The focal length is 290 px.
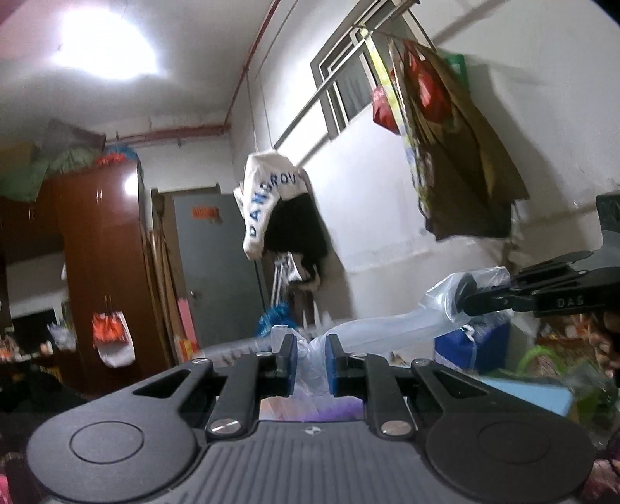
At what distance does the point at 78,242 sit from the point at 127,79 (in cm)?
158.1

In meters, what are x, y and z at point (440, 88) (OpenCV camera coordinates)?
(0.365, -0.531, 0.636)

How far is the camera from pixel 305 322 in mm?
1816

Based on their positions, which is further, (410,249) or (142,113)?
(142,113)

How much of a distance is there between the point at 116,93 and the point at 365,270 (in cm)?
287.3

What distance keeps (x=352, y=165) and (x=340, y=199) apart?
19.2 cm

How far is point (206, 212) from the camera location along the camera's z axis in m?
2.666

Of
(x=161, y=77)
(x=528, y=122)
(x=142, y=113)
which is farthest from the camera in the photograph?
(x=142, y=113)

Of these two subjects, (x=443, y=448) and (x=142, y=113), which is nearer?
(x=443, y=448)

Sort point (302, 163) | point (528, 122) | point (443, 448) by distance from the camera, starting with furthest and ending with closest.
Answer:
point (302, 163) > point (528, 122) > point (443, 448)

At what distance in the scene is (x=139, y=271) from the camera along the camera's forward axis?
2089 millimetres

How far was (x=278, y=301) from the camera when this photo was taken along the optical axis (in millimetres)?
2038

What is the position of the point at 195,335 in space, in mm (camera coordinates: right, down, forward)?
(-1080, 554, 2506)

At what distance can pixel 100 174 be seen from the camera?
1941 millimetres

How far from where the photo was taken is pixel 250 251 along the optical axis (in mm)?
1392

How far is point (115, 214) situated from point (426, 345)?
8.039 feet

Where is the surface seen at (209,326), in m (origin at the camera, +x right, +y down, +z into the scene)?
(-0.955, 0.468, 2.577)

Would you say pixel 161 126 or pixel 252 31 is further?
pixel 161 126

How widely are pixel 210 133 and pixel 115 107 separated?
1.176 meters

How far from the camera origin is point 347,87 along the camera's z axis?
1271 mm

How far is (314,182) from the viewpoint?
1578mm

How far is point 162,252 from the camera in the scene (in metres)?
2.532

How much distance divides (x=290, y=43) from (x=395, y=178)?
53.25 inches
